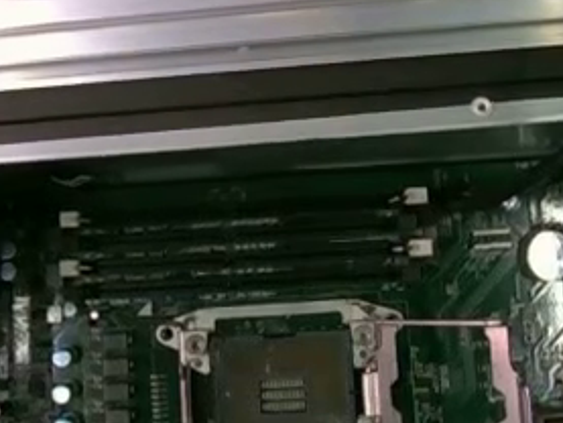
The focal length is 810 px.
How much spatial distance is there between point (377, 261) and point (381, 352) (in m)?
0.037

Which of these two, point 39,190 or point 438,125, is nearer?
point 438,125

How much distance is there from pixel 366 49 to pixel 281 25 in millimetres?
41

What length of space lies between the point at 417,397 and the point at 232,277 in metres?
0.090

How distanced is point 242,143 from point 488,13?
0.216m

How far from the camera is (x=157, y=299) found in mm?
343

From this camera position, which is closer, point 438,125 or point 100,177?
point 438,125

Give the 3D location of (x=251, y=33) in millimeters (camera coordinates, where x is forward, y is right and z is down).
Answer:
(373, -14, -83)

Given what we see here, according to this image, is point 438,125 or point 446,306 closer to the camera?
point 438,125

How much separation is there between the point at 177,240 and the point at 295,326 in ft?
0.200

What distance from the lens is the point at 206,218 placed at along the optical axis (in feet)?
1.130

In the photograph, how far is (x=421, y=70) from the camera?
19.7cm

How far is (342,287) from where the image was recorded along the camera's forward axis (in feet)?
1.119

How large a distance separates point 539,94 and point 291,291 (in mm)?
168

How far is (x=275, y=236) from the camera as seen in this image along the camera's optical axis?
0.343 m

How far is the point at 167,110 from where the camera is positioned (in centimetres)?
19.8

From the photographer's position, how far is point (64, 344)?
34.3 centimetres

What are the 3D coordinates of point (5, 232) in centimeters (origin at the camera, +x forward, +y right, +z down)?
(34.7, -12.1, 0.9)

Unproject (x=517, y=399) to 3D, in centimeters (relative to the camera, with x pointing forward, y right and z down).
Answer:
(33.8, 9.5, 7.6)

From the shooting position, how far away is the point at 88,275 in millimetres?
343

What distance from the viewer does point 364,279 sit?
341mm
